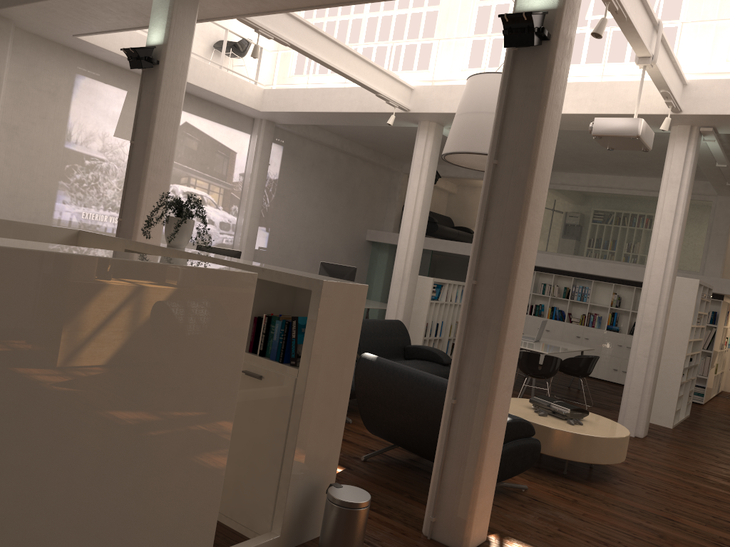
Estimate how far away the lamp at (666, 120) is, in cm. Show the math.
Opposite edges: (669, 107), (665, 131)
Actual size ≈ 35.5 cm
Size in pixels = √((669 − 665)² + (131 − 107)²) = 24 px
Focal length ≈ 630 px
Depth = focal length × actual size / size in pixels = 630 × 35.5 / 24 = 931.9 cm
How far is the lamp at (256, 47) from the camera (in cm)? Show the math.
Opposite edges: (259, 34), (253, 58)
Actual size ≈ 35.1 cm
Size in pixels = √((259 − 253)² + (58 − 34)²) = 25 px
Depth = focal length × actual size / size in pixels = 630 × 35.1 / 25 = 884.5 cm
